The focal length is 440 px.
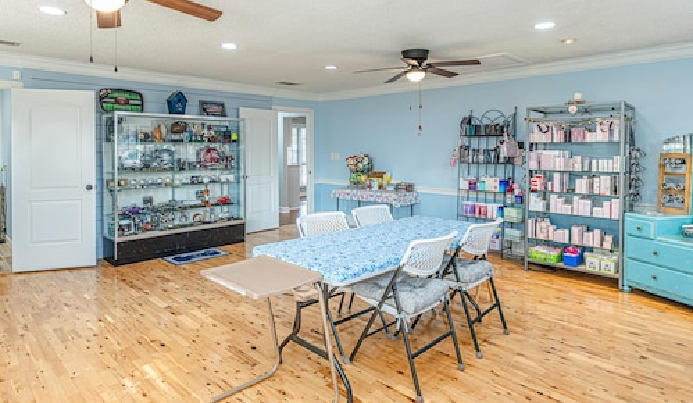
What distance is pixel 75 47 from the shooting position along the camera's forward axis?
4.33 m

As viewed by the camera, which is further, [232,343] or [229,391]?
[232,343]

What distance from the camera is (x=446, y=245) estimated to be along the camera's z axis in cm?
277

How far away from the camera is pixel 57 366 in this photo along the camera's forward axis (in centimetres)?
274

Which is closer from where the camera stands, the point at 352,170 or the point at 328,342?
the point at 328,342

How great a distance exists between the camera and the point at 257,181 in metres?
7.26

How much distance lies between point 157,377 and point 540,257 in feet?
13.7

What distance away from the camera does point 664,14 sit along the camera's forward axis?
3567 millimetres

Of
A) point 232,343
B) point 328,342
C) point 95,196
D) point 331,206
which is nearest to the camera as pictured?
point 328,342

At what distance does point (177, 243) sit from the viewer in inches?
225

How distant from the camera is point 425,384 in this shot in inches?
105

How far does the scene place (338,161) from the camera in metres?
7.97

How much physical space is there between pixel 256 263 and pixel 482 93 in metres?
4.60

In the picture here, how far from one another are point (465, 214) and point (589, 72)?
215 cm

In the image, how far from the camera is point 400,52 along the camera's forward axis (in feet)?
15.3

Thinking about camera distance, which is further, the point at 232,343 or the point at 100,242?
the point at 100,242

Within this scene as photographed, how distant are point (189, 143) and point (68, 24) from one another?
259cm

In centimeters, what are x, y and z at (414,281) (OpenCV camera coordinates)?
(45, 54, 301)

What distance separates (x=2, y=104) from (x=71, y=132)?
263cm

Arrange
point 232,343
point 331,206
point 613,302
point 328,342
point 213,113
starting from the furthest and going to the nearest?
1. point 331,206
2. point 213,113
3. point 613,302
4. point 232,343
5. point 328,342

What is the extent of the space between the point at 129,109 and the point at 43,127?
107cm

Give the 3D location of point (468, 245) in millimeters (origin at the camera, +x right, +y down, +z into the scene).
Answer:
(858, 310, 3198)

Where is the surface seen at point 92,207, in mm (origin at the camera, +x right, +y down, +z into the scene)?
(-3005, 75, 5089)
